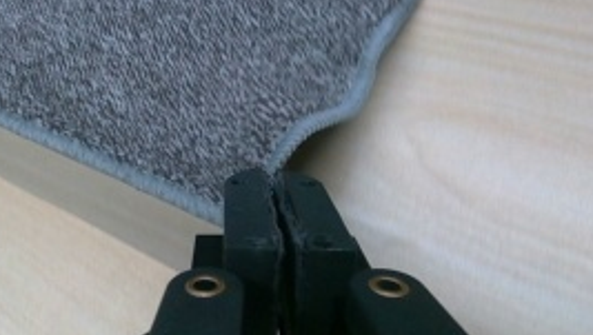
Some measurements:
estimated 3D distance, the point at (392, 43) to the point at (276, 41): 4 centimeters
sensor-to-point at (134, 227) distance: 14 centimeters
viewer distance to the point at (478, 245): 13 centimeters
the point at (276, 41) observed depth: 17 centimeters
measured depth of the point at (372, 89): 16 centimeters
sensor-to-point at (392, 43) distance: 17 centimeters
